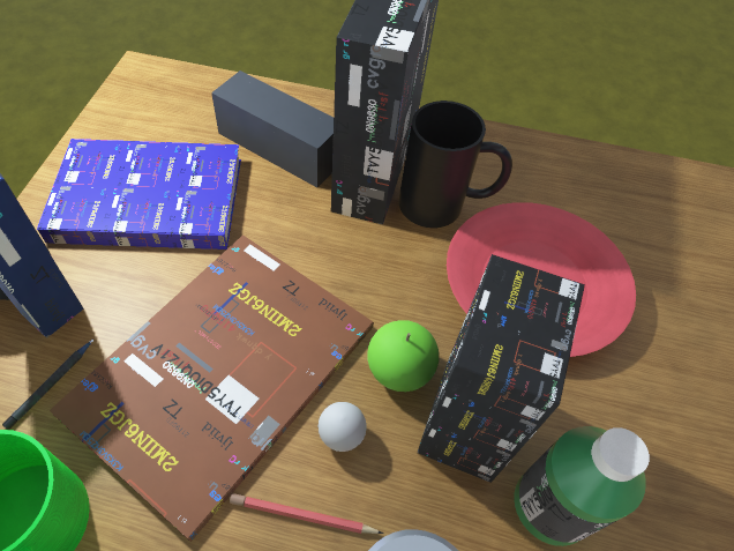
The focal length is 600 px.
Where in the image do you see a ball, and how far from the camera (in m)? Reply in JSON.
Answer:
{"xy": [342, 426], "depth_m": 0.472}

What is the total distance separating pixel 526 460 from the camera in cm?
50.8

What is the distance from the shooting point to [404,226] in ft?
2.10

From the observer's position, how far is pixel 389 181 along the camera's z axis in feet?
1.93

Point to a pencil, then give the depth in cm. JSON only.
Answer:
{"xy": [301, 514], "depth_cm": 46.2}

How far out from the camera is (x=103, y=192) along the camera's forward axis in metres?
0.61

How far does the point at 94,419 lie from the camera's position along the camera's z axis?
1.598 feet

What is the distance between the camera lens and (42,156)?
6.090 ft

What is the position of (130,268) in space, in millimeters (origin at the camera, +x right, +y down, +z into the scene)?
(-237, -7, 587)

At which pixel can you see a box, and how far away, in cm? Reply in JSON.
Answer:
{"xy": [382, 75], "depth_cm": 49.1}

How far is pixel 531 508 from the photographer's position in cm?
45.4

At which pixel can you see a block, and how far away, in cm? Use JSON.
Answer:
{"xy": [276, 127], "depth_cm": 63.1}

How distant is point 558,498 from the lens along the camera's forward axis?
0.41 metres

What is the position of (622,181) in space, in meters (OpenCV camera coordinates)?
(0.289, -0.106, 0.701)

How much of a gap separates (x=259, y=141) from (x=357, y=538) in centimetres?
42.4

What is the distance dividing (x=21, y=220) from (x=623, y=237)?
1.888ft

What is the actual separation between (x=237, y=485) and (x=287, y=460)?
4.6 centimetres
